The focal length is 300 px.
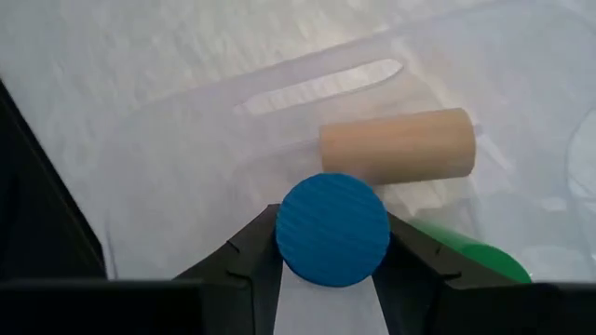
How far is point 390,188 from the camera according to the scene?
155 millimetres

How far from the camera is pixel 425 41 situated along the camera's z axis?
0.509 ft

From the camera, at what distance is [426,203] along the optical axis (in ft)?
0.496

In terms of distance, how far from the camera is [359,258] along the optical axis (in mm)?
74

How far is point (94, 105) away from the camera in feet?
0.621

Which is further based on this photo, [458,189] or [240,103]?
[240,103]

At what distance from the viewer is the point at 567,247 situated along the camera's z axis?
5.47 inches

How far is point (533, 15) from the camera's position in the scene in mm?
147

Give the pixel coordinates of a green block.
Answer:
[485,262]

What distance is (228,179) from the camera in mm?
171

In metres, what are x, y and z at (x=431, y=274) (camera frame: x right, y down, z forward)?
(0.029, 0.023, 0.064)

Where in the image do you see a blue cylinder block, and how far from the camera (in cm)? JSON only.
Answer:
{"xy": [332, 186], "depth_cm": 8.0}

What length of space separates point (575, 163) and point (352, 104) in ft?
0.355

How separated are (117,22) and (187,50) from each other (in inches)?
2.12

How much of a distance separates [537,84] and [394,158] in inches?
3.47

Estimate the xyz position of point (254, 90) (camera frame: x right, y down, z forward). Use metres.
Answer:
(-0.024, -0.043, 0.171)

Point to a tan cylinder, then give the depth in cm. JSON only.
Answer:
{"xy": [399, 147], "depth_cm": 12.2}

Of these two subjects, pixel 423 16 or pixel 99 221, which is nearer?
pixel 423 16

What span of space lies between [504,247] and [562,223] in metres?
0.028
